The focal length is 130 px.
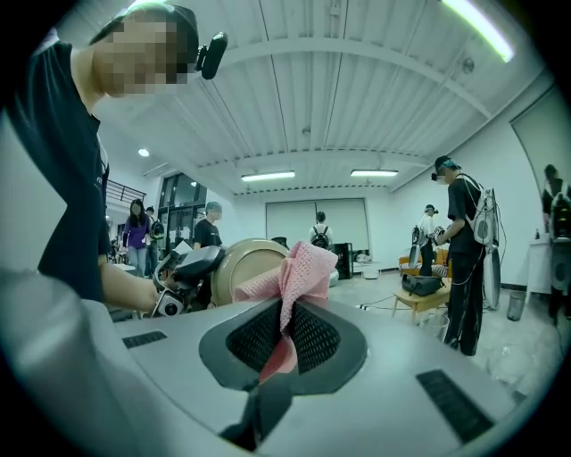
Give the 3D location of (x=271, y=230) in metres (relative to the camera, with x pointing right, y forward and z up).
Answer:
(-0.495, 4.471, -0.169)

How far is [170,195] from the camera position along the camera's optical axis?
5.318 metres

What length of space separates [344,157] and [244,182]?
8.961ft

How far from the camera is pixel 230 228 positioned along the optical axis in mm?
4530

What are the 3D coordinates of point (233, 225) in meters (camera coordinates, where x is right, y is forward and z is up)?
(-1.866, 4.537, 0.011)

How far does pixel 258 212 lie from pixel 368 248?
388.5 cm

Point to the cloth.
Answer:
(296, 269)

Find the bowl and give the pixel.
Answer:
(239,261)

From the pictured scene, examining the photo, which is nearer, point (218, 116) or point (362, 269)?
point (218, 116)

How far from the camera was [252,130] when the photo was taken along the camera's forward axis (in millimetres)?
1913

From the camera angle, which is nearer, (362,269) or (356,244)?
(362,269)

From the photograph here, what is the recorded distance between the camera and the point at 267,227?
14.760 ft

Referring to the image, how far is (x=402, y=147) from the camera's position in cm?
207.2

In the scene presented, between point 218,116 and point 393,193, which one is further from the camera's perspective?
point 393,193

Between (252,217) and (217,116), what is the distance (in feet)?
10.734

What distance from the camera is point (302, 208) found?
4.425m

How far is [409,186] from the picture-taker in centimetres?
314.5

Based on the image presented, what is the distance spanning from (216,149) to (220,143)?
0.723ft

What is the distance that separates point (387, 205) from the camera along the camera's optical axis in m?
3.918
